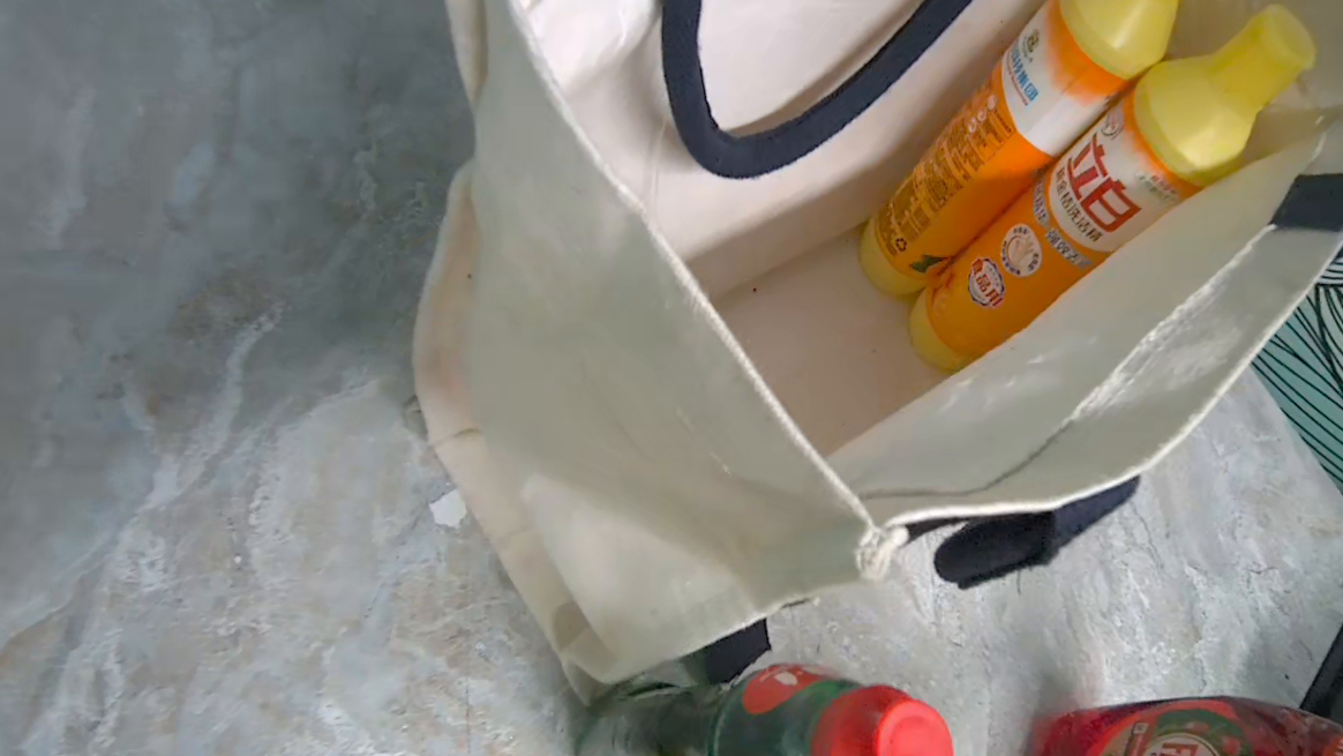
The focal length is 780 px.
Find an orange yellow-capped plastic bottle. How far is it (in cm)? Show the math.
Location: (1098, 34)
Edges: (1008, 47), (1084, 127)
Size in the image = sqrt((1084 - 1008)^2 + (127 - 47)^2) = 110 px
Actual size: about 5.0 cm
Depth = focal length * actual size / size in the image = 780 * 5.0 / 110 = 35.5 cm
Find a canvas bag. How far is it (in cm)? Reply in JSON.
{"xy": [699, 433], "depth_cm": 15.7}
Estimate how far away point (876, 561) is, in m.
0.141
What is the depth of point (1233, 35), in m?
0.315
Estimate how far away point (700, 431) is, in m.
0.157
